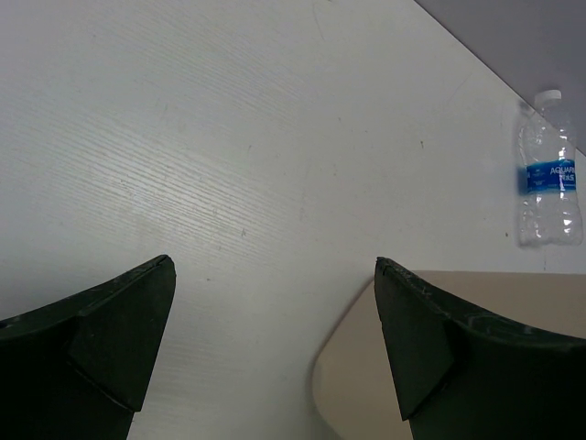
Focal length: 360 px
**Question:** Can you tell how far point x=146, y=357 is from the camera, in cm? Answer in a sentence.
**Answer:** From the viewpoint of this photo, point x=146, y=357 is 12.1 centimeters away.

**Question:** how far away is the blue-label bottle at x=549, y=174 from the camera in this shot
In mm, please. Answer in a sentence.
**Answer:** The blue-label bottle at x=549, y=174 has a depth from the camera of 501 millimeters.

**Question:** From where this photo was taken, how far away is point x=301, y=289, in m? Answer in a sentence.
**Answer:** From the lens, point x=301, y=289 is about 0.356 meters away.

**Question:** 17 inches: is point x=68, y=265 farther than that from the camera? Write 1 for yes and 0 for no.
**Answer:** 0

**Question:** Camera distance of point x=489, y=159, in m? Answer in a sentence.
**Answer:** The camera is separated from point x=489, y=159 by 0.507 meters.

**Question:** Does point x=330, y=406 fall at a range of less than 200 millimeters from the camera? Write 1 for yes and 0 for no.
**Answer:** 0

